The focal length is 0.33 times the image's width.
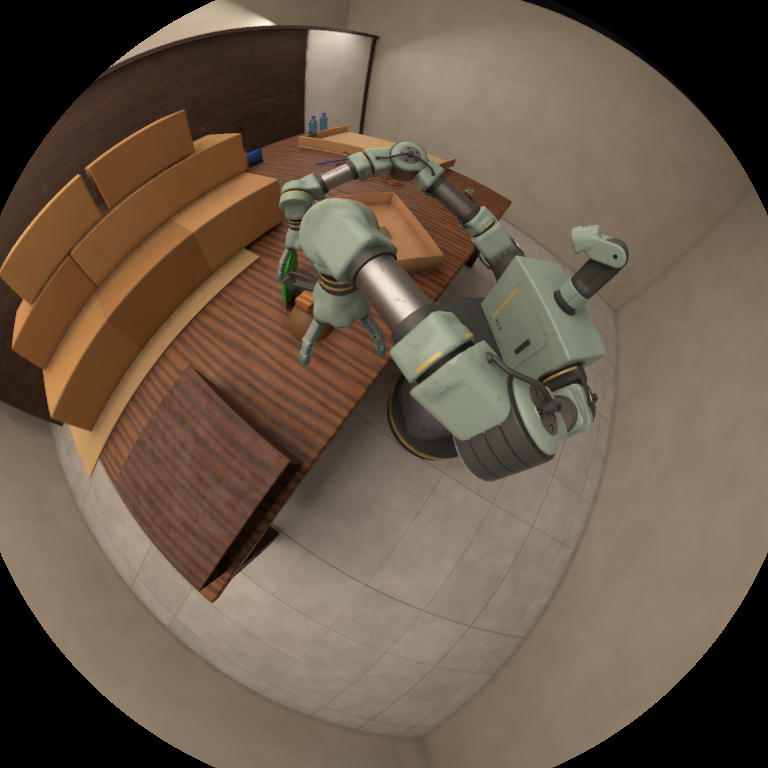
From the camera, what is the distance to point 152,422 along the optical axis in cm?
43.0

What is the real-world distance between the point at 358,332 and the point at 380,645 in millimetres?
1752

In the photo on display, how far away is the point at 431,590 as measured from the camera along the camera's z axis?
1.120m

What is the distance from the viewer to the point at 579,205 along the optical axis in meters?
1.694

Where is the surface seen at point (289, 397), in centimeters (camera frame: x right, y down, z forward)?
(-26.2, 3.7, 66.7)

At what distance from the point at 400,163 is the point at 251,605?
2044 mm

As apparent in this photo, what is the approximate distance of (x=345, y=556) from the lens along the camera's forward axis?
1145 millimetres

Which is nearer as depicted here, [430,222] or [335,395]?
[335,395]

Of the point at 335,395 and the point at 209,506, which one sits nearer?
the point at 209,506

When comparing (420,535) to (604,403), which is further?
(604,403)

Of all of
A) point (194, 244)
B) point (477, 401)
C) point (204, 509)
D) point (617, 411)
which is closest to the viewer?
point (477, 401)

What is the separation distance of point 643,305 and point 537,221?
1.663 m

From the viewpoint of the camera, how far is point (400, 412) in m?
1.210

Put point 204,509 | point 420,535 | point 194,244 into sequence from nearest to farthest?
point 204,509 < point 194,244 < point 420,535

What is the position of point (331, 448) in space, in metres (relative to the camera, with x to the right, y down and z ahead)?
(-0.289, 0.356, 1.343)

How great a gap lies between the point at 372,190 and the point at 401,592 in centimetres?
224.4

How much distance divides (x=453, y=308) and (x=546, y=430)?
52.0 cm

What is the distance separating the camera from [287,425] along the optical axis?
0.641 m

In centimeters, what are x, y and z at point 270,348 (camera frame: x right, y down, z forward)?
(-34.3, -10.7, 70.7)

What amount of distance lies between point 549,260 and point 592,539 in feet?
9.684

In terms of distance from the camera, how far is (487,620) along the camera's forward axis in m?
1.051

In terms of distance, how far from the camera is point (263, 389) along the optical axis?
26.11 inches

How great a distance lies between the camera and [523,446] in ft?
0.589
